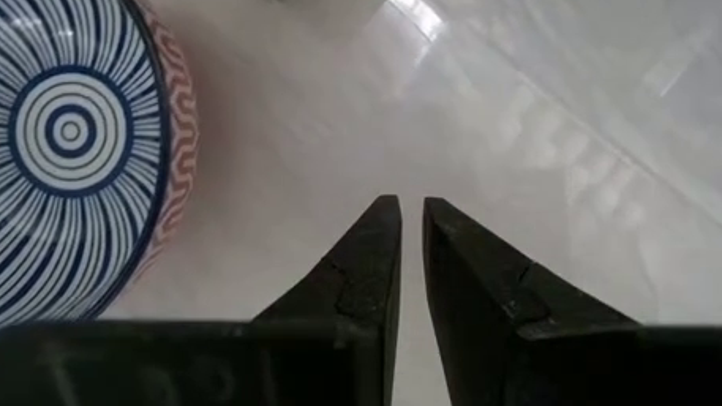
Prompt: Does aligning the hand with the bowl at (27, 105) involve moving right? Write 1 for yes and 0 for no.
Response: 0

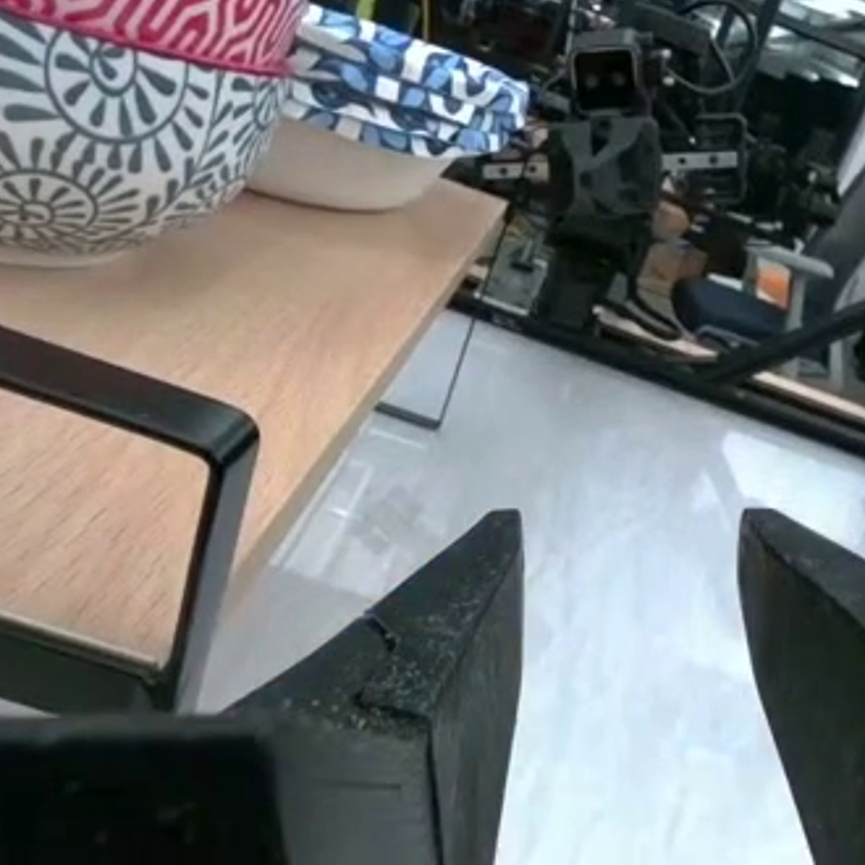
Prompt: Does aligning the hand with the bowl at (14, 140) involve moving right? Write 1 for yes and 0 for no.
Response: 0

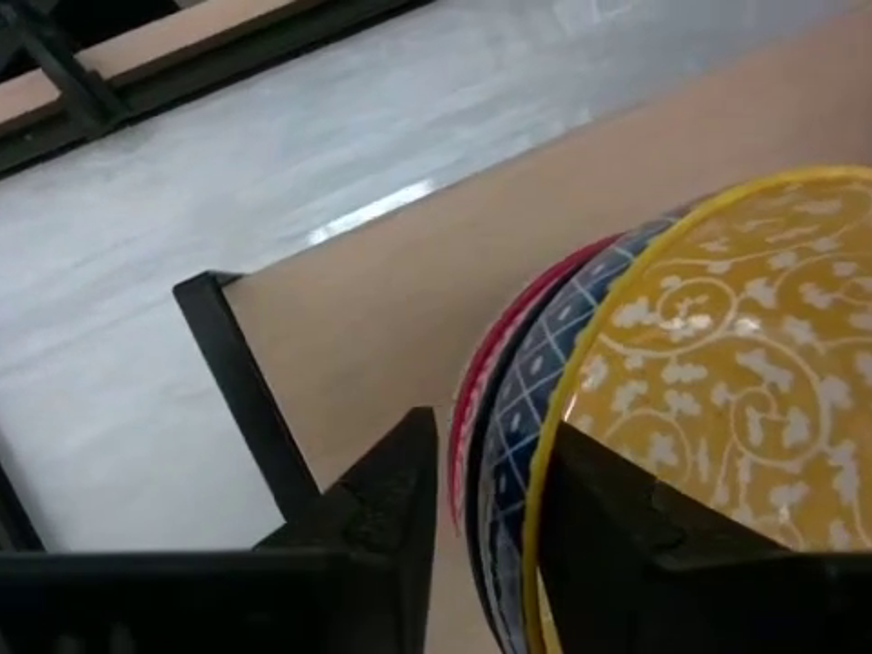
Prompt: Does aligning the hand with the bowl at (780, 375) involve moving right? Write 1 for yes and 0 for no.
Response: 1

